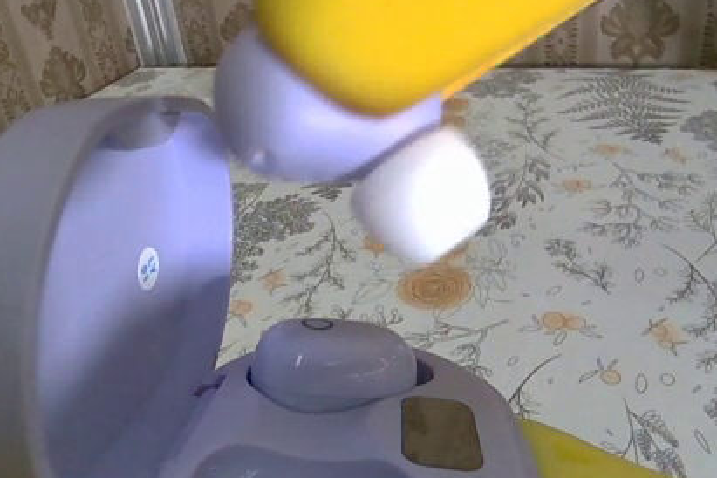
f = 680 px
<question>Assuming the axes x forward, y right, z down, what is the location of the earbud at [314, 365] in inches relative to the camera?</question>
<answer>3.1, -0.1, 0.7</answer>
<question>Give three numbers, x, y, z, in inches: the position of the lid relative to the camera, with axes x forward, y right, z down.</question>
<answer>2.7, -1.0, 0.3</answer>
